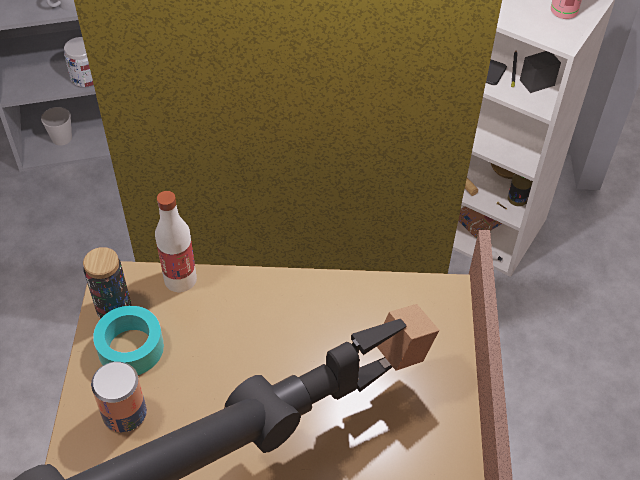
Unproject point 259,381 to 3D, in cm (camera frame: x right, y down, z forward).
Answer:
(-9.1, 21.3, 143.4)

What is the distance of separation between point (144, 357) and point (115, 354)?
0.049 meters

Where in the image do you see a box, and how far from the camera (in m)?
(409, 338), 1.482 m

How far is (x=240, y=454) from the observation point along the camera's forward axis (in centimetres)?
154.4

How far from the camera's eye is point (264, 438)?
1.387 meters

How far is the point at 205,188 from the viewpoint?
6.585 feet

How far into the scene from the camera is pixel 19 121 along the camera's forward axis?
2.912m

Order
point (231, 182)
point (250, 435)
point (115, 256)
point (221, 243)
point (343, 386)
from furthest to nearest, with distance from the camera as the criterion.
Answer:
point (221, 243) → point (231, 182) → point (115, 256) → point (343, 386) → point (250, 435)

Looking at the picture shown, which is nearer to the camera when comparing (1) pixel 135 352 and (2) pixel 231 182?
(1) pixel 135 352

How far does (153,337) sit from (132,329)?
81mm

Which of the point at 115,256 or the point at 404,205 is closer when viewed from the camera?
the point at 115,256

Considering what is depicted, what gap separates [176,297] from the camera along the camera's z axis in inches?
68.22

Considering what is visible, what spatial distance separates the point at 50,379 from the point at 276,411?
117.7 cm

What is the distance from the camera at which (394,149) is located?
189.1 cm

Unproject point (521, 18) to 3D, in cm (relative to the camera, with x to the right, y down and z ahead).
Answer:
(43.8, -48.1, 206.5)

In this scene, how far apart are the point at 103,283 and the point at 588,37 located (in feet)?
3.785

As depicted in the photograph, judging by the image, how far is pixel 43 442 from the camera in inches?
90.10

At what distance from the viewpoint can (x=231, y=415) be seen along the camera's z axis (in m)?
1.344
